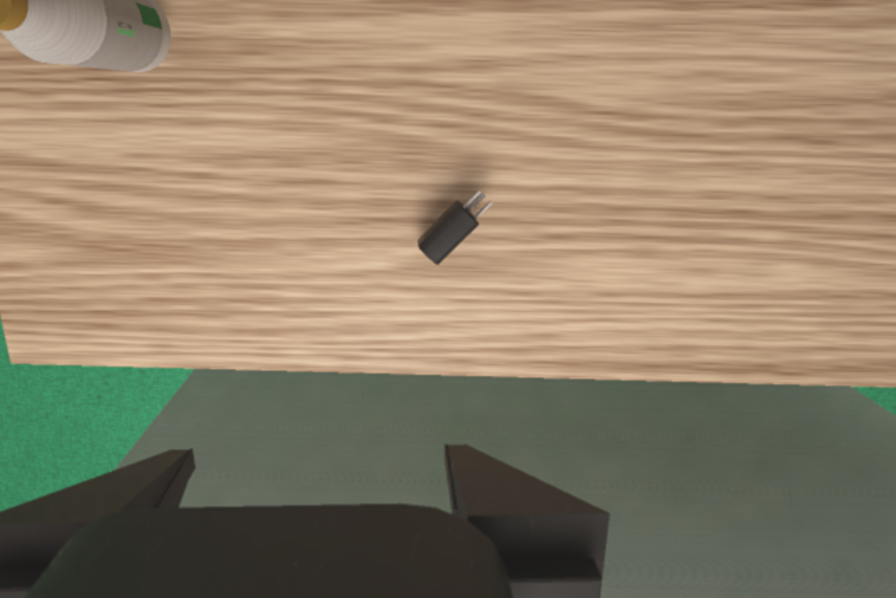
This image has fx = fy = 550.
(1) Does the end effector have to travel left to line up with the bottle? Write 1 for yes and 0 for no.
Solution: 1
(2) What is the up/down distance the TCP must travel in the tool frame to align with the bottle?
Solution: up by 15 cm
(3) fingertips—the charger distance?
Solution: 29 cm
